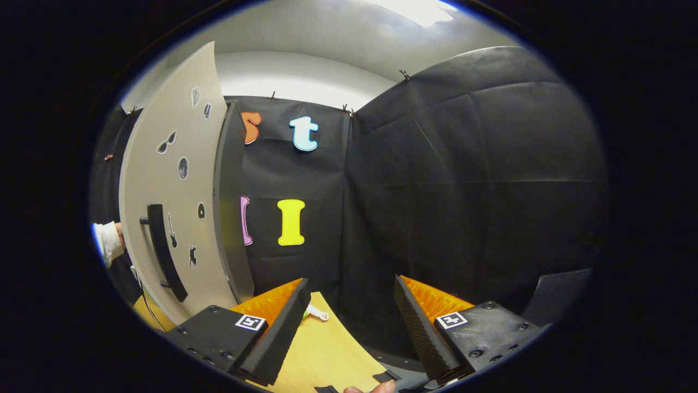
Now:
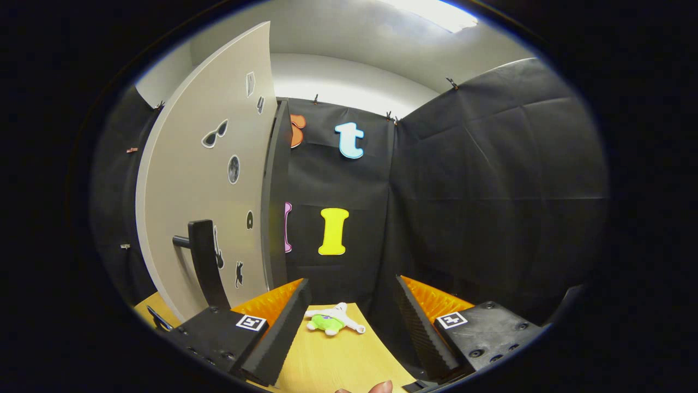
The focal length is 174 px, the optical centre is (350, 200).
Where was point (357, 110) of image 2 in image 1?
[313, 104]
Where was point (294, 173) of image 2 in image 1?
[250, 168]
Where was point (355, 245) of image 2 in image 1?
[314, 235]
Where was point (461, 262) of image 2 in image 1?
[414, 246]
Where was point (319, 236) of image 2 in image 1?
[277, 227]
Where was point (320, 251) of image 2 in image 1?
[280, 242]
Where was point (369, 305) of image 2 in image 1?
[338, 294]
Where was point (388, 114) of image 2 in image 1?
[344, 107]
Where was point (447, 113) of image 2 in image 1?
[398, 104]
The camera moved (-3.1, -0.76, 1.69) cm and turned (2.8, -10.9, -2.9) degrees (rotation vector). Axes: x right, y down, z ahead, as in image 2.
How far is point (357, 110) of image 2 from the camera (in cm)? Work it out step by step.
In image 1: (313, 104)
Lens distortion: too large to triangulate
Estimated depth ≈ 48.7 cm
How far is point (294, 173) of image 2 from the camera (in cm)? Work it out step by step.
In image 1: (250, 168)
Lens distortion: too large to triangulate
Estimated depth ≈ 40.6 cm
